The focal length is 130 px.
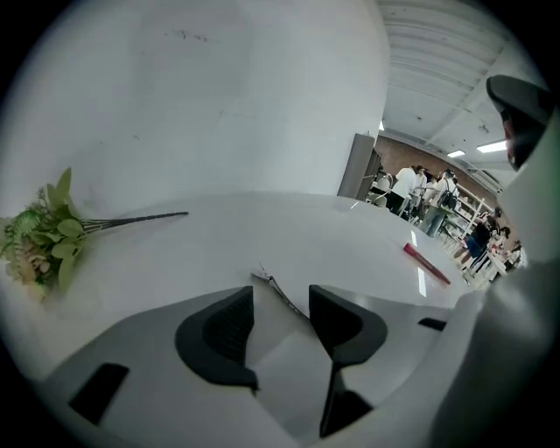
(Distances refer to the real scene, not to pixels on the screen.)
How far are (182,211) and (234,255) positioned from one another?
0.141 metres

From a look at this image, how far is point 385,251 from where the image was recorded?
18.6cm

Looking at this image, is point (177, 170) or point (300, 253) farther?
point (177, 170)

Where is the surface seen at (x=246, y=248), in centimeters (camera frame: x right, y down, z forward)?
(-4.1, 3.1, 15.7)

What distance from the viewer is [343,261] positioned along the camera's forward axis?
15.9 cm

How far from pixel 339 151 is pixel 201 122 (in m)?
0.671

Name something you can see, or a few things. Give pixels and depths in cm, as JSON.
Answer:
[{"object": "desk", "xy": [218, 236], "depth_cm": 16.6}]

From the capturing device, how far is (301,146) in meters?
0.404

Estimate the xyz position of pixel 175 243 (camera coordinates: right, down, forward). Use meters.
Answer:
(-0.133, 0.025, 0.141)

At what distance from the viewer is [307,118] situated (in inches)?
14.01

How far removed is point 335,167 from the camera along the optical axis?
2.233 ft

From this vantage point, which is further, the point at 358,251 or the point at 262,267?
the point at 358,251

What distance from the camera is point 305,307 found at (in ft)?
0.344

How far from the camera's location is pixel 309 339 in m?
0.083

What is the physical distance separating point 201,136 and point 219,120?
0.046 metres

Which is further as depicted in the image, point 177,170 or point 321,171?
point 321,171

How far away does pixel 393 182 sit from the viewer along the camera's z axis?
2.426 metres

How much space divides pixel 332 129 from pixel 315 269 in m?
0.613
